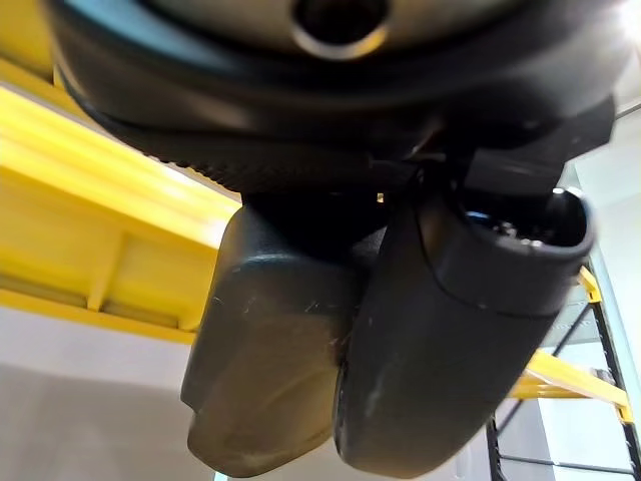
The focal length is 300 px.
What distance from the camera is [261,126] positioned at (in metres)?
0.058

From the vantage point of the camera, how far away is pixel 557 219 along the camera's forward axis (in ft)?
0.207

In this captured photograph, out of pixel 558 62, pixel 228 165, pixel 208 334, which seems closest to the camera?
pixel 558 62

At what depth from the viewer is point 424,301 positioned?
6.6 centimetres

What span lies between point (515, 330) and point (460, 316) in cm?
1.1

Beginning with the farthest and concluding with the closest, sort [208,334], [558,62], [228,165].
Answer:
[208,334] → [228,165] → [558,62]

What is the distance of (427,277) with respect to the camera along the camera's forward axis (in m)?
0.065

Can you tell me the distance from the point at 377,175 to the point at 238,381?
7.8 cm

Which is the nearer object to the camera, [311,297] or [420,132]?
[420,132]

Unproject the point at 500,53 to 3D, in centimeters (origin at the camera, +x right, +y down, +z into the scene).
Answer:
(2.6, -3.1, 4.7)

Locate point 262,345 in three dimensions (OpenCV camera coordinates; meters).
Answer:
(-0.021, 0.027, 0.089)

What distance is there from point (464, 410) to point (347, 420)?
0.104ft

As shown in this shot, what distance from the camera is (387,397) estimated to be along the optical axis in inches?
2.94

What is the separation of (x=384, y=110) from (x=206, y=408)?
0.111 meters

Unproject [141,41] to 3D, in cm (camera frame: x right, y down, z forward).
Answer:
(-2.9, -3.2, 4.6)

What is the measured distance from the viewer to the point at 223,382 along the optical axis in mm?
100

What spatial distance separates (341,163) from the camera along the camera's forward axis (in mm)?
64

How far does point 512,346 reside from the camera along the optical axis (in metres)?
0.064

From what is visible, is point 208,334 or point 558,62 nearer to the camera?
point 558,62

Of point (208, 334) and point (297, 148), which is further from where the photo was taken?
point (208, 334)

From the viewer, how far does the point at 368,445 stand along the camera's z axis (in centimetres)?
8.2

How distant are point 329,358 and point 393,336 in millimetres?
30
